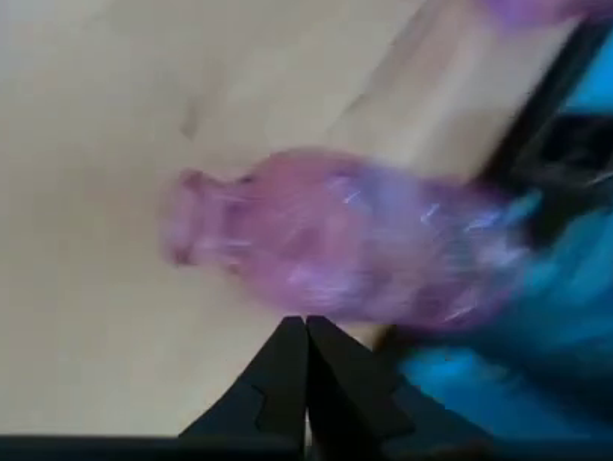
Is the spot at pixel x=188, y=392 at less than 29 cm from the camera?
yep
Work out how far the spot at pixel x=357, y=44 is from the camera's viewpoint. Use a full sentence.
Relative to the camera, the spot at pixel x=357, y=44 sits at a depth of 20.5 cm.
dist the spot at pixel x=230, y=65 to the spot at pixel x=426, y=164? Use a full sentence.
The actual distance between the spot at pixel x=230, y=65 and the spot at pixel x=426, y=164 is close to 11.2 cm.
